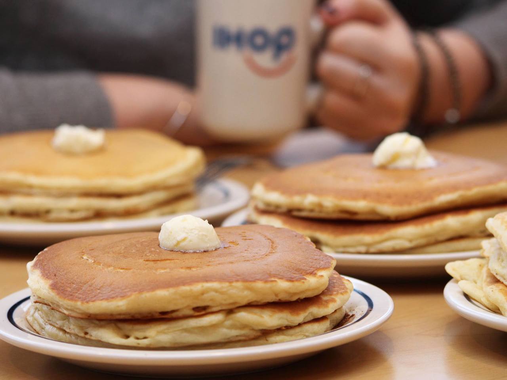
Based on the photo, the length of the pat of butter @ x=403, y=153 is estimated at 32 millimetres.
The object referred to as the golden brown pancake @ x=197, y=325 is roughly 113 millimetres long.
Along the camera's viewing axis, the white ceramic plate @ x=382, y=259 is 491 millimetres out.
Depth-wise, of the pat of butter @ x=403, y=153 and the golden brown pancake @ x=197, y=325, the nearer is the golden brown pancake.
